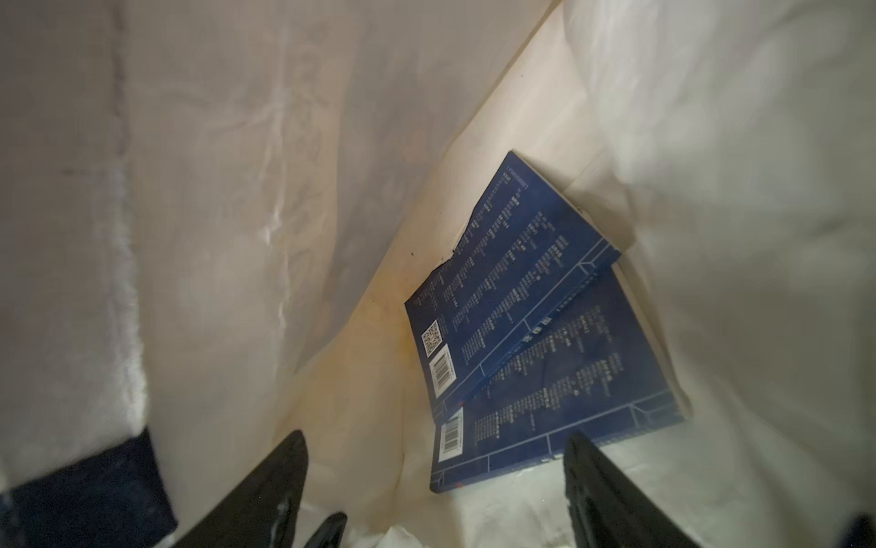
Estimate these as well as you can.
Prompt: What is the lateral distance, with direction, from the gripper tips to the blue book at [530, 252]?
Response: 0.064 meters right

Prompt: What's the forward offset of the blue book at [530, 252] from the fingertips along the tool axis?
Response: 0.134 meters

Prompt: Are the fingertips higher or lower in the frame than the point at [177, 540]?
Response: higher

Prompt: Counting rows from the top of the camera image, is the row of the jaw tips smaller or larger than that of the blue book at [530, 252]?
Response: larger

